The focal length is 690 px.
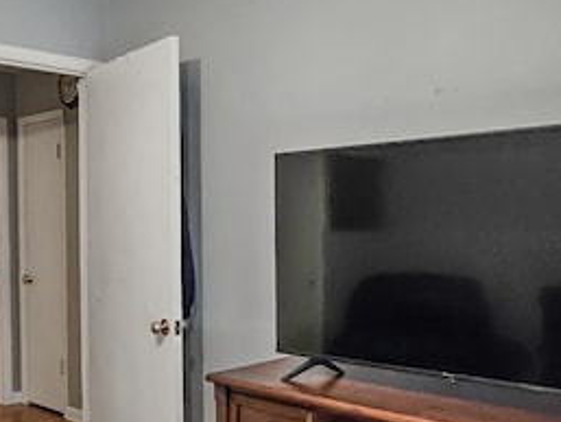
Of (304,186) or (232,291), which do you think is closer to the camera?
(304,186)

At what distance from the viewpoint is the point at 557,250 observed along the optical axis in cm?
184

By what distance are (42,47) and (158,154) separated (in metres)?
0.87

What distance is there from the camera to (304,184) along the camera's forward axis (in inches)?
89.1

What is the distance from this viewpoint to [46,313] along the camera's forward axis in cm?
461

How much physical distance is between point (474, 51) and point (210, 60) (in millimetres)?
1075

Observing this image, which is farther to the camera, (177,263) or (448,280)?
(177,263)

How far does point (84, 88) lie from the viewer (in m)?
3.15

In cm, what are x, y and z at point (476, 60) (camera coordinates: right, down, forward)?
(57, -46, 230)

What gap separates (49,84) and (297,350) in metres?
3.06

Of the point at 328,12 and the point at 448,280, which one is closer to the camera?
the point at 448,280

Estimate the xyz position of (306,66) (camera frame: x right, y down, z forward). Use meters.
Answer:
(0.08, -0.53, 2.65)

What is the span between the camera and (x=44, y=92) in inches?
179

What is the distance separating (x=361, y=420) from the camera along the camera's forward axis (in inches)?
82.4

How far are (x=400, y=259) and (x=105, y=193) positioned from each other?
1416 mm

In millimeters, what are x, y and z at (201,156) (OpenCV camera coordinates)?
(-348, -232, 2949)

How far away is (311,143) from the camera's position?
8.65 feet

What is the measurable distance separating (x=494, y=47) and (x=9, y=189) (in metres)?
3.62

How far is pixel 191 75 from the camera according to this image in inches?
117

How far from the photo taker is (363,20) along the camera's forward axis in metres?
2.52

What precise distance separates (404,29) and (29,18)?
1.61 meters
